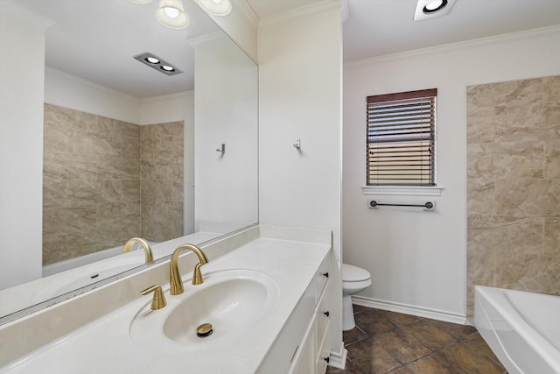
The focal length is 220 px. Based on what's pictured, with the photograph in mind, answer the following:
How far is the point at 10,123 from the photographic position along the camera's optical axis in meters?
0.56

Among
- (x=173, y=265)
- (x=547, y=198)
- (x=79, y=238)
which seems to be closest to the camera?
(x=79, y=238)

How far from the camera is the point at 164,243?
992 mm

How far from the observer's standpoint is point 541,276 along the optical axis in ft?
5.83

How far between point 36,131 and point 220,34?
1059 millimetres

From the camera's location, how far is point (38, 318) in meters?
0.57

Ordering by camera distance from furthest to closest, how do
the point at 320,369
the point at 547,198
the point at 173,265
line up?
the point at 547,198 → the point at 320,369 → the point at 173,265

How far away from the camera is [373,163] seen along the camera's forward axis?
222 centimetres

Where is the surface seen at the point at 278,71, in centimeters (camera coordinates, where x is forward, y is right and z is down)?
(162, -1, -83)

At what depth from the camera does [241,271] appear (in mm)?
1056

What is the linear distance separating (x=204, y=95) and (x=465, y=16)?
6.41 ft

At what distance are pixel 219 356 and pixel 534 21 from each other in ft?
9.33

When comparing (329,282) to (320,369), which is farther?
(329,282)

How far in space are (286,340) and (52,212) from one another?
79cm

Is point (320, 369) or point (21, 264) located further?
point (320, 369)

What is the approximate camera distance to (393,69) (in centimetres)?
213

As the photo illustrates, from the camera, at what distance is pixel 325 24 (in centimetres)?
148

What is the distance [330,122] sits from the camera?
1477 millimetres

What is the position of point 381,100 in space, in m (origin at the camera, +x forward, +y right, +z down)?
(2.16, 0.97, -0.83)

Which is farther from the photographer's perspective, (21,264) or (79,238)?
(79,238)

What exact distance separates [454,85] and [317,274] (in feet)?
6.77

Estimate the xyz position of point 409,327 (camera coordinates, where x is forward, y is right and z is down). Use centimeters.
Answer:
(191, 111, 119)

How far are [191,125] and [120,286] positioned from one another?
0.75m
